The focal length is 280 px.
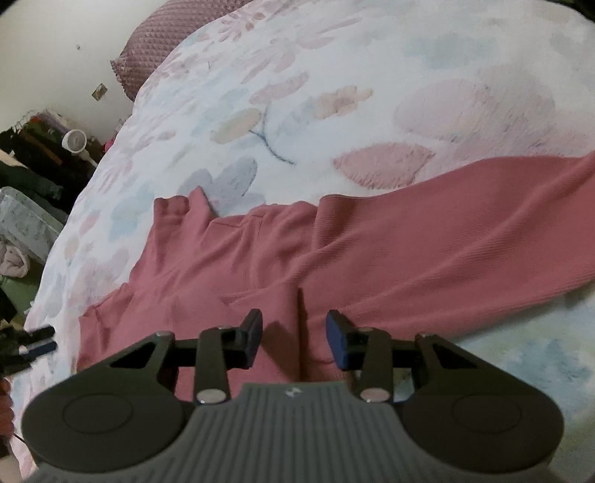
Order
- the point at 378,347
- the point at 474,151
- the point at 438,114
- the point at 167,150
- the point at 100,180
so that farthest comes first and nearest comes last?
the point at 100,180 → the point at 167,150 → the point at 438,114 → the point at 474,151 → the point at 378,347

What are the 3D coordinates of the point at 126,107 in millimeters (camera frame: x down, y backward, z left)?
(-1309, -1952, 1526)

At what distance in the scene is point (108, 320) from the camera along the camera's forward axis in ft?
0.97

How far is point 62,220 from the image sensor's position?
1.66m

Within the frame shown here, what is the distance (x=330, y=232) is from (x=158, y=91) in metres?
1.45

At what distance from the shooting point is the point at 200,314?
18.9 centimetres

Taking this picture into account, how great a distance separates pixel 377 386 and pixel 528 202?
0.499 feet

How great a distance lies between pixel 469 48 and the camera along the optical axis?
0.21 metres

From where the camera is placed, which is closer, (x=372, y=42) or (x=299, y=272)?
(x=299, y=272)

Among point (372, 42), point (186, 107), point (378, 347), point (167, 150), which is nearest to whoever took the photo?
point (378, 347)

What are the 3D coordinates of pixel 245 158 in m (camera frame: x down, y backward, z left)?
(-0.107, -0.306, 0.056)

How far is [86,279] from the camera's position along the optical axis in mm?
384

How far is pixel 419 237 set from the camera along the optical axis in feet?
0.52

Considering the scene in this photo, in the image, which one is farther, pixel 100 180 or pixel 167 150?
pixel 100 180

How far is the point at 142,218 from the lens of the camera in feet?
1.27

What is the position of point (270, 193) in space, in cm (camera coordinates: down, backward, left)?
(-5.3, -25.2, 2.2)

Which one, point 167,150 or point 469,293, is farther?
point 167,150

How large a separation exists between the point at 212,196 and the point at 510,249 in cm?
28.6

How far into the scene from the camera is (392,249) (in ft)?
0.54

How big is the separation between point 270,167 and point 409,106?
0.488 ft

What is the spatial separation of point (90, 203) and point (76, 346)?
0.62 meters

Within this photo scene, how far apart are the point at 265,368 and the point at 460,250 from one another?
0.13 metres

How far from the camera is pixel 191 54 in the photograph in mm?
1108
